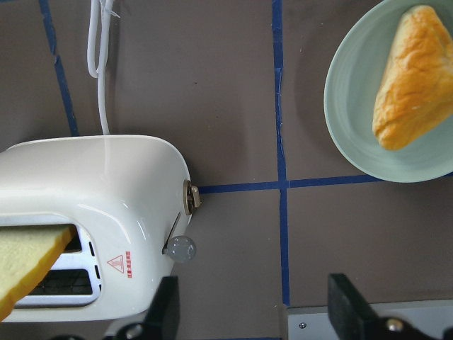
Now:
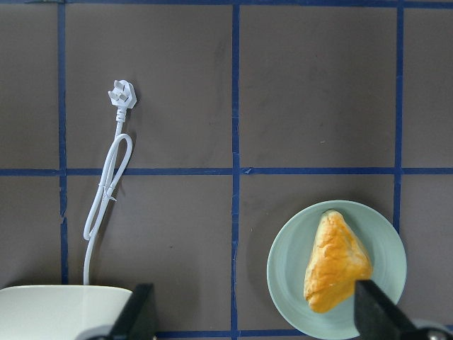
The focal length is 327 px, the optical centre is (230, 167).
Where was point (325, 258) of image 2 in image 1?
[409, 71]
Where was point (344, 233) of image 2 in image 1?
[437, 33]
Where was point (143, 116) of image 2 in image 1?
out of view
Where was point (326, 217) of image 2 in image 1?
[410, 15]
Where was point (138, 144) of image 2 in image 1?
out of view
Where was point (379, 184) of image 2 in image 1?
out of view
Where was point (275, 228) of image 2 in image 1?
[333, 44]
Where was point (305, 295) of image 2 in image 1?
[375, 128]
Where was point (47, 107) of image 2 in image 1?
out of view
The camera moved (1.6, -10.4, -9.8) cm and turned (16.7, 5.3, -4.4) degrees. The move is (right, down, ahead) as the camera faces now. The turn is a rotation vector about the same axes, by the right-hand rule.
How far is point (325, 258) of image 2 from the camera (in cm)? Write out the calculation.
Same point in image 1: (409, 71)
Lens distortion: small
Without the rotation = (409, 71) rotated by (-16.7, -5.3, 4.4) degrees = (369, 183)
Parallax in y = 183 - 258 = -75 px
Pixels from centre = 183 - 167 = 16 px
Depth = (focal length * move down - pixels from centre * move ahead) / parallax = (327 * (-10.4) - 16 * (-9.8)) / (-75) = (-3400.8 - (-156.8)) / (-75) = -3244 / (-75) = 43.3 cm
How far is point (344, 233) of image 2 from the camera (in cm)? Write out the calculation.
Same point in image 1: (437, 33)
Lens distortion: small
Without the rotation = (437, 33) rotated by (-16.7, -5.3, 4.4) degrees = (391, 152)
Parallax in y = 152 - 233 = -81 px
Pixels from centre = 152 - 167 = -15 px
Depth = (focal length * move down - pixels from centre * move ahead) / parallax = (327 * (-10.4) - (-15) * (-9.8)) / (-81) = (-3400.8 - 147) / (-81) = -3547.8 / (-81) = 43.8 cm
